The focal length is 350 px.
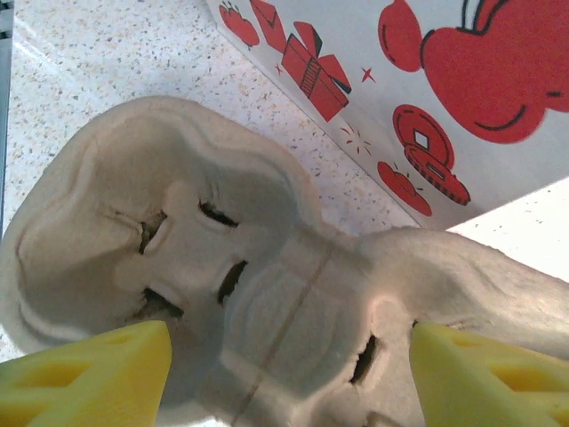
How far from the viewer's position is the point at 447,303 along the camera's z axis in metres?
0.12

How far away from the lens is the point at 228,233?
0.16m

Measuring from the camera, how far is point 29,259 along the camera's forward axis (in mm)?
128

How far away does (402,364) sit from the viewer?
0.15m

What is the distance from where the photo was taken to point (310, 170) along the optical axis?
22.5 cm

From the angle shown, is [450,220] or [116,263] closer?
[116,263]

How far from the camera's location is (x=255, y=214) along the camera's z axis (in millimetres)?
149

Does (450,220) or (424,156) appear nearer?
(424,156)

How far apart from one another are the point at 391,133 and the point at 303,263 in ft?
0.27

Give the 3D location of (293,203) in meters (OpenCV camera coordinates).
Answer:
(0.004, -0.004, 0.130)

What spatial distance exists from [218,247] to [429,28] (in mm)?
119

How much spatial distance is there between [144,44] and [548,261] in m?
0.31

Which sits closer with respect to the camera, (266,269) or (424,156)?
(266,269)

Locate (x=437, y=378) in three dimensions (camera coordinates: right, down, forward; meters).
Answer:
(0.035, 0.037, 0.077)

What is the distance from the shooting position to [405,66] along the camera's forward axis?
0.401 feet

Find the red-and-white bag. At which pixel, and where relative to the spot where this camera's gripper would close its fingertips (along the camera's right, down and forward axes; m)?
(444,89), offset (0.052, -0.075, 0.021)

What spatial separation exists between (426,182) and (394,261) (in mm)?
66

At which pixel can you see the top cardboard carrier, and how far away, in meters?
(222,268), 0.158 meters

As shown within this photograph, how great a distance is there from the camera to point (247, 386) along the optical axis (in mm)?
114
